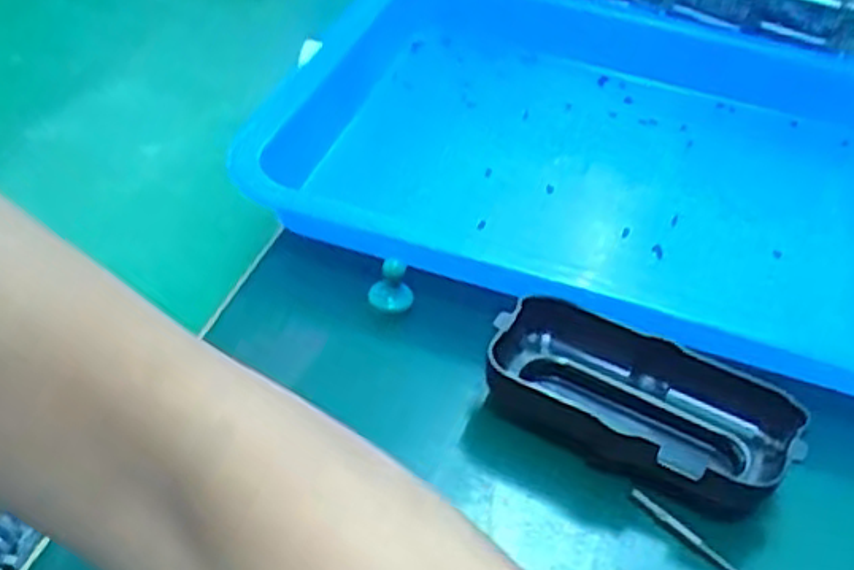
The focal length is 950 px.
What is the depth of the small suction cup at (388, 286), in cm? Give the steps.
Endpoints: (390, 258), (390, 314)
True size ≈ 2.3 cm
Apparent size = 314 − 258 = 56 px
Depth = focal length × true size / apparent size = 950 × 2.3 / 56 = 39.0 cm
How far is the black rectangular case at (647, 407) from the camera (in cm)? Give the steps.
Endpoints: (491, 339), (787, 471)
True size ≈ 11.9 cm
Apparent size = √((787 − 491)² + (471 − 339)²) = 324 px
Depth = focal length × true size / apparent size = 950 × 11.9 / 324 = 34.9 cm
